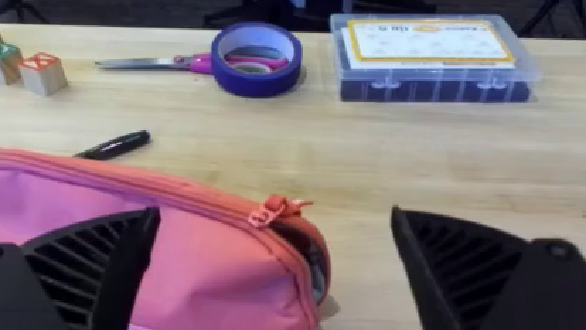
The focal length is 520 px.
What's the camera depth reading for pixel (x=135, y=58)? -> The camera is 58.0 centimeters from pixel (x=135, y=58).
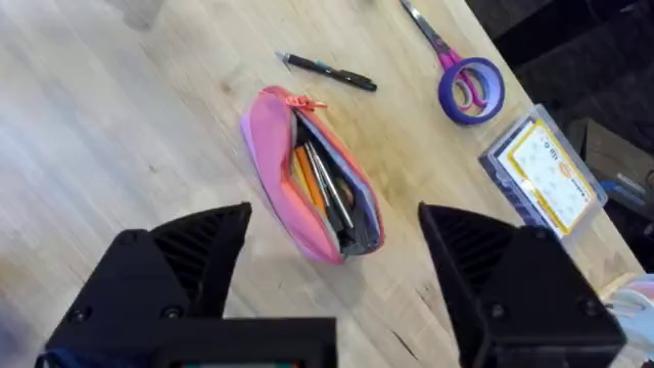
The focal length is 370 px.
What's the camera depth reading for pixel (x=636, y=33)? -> The camera is 201.0 centimeters from pixel (x=636, y=33).
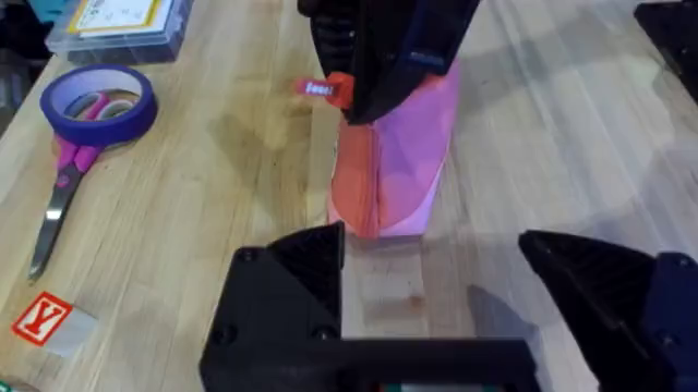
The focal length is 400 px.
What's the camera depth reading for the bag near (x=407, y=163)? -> The camera is 27.2 centimeters from the bag near (x=407, y=163).
